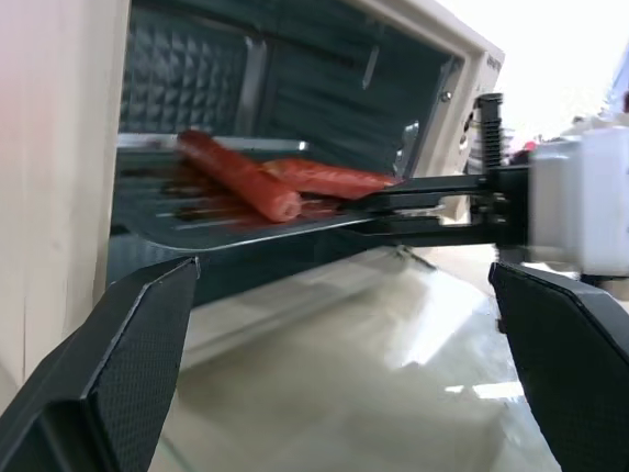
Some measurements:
Q1. What distance is the silver sausage tray at (237,217) from the camera at?
A1. It's about 0.203m away.

